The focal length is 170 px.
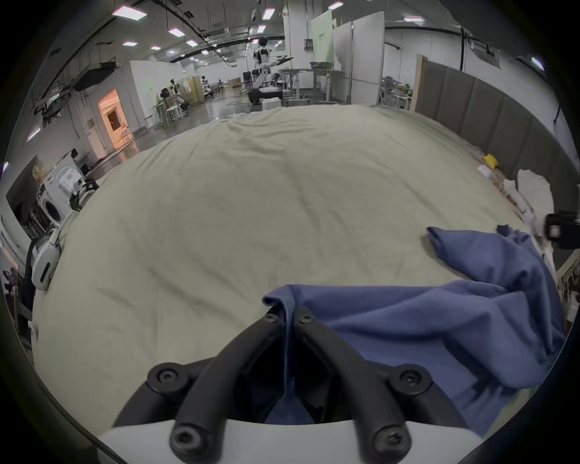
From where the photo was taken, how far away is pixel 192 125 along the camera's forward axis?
2735 mm

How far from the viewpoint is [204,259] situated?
6.97 inches

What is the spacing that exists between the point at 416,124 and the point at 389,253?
0.747m

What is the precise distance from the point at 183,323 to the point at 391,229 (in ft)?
0.840

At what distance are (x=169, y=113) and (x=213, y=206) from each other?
5.510 m

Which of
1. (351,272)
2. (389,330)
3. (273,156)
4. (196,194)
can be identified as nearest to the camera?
(389,330)

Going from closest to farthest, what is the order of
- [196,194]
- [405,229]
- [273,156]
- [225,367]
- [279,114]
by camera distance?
1. [225,367]
2. [405,229]
3. [196,194]
4. [273,156]
5. [279,114]

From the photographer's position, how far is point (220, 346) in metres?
0.121

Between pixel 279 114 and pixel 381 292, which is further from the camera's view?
pixel 279 114

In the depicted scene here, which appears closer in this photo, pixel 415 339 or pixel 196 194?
pixel 415 339

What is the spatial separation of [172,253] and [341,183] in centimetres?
25.8

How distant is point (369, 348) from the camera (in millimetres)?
110

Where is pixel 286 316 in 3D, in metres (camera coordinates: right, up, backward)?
(-0.002, -0.049, -0.092)

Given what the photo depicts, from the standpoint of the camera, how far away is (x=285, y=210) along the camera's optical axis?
0.716ft

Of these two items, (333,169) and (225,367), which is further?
(333,169)

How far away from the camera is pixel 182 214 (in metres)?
0.226

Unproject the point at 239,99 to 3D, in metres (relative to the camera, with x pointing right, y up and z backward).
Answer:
(-1.402, 3.663, -3.674)

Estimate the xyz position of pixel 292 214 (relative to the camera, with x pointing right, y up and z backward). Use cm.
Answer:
(0.3, 2.3, -21.4)

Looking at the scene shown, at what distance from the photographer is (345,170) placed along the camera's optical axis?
275 millimetres

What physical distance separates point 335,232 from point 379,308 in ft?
0.322

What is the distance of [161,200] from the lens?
256 millimetres

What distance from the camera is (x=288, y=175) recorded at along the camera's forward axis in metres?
0.269

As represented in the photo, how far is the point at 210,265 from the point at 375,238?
0.622ft
